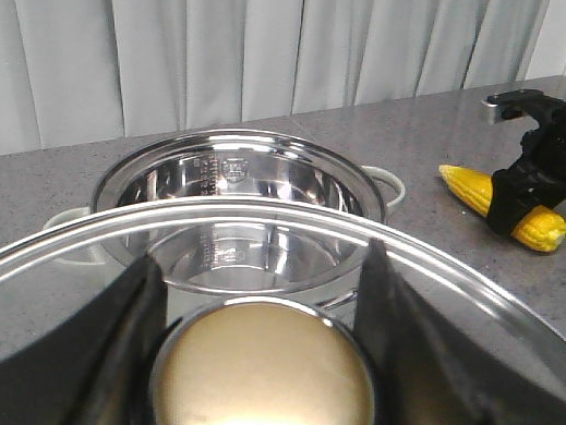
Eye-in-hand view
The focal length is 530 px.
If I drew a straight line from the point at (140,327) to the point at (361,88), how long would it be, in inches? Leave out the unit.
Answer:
35.0
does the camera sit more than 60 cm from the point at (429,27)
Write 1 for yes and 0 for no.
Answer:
1
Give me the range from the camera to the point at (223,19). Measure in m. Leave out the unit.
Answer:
0.754
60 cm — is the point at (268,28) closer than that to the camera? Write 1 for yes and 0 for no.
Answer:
0
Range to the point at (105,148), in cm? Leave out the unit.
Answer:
75.4
